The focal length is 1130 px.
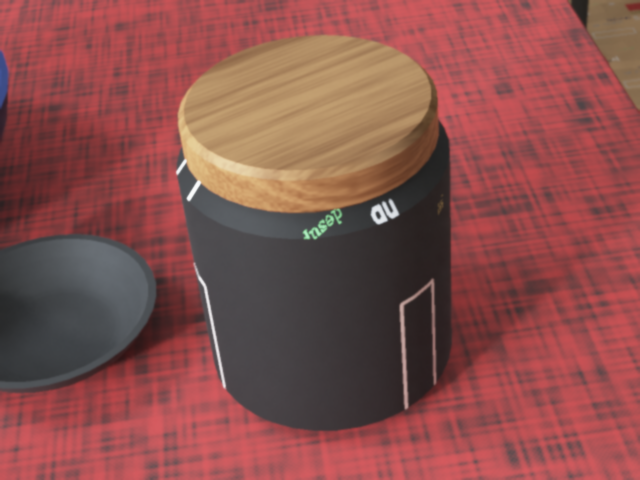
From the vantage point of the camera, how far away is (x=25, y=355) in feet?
1.358

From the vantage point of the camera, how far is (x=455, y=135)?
0.507 m

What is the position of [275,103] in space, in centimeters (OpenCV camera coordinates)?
(-1.3, -4.1, 33.9)

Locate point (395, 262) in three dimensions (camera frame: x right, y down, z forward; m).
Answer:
(0.022, 0.007, 0.335)

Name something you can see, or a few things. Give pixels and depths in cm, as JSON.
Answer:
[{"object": "bowl", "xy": [68, 309], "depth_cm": 43.2}]

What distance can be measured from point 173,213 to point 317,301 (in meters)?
0.159

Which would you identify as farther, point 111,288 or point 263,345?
point 111,288

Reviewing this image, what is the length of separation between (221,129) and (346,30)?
27.3cm

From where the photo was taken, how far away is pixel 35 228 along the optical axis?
1.572 ft

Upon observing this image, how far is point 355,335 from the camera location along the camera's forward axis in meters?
0.346

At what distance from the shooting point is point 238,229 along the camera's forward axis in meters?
0.325

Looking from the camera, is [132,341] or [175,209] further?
[175,209]

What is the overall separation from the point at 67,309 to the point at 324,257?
146mm

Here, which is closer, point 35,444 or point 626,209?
point 35,444

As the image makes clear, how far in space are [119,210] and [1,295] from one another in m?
0.070

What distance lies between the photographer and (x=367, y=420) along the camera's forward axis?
1.217 feet

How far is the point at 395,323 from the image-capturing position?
35.0cm

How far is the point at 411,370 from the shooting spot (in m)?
0.368
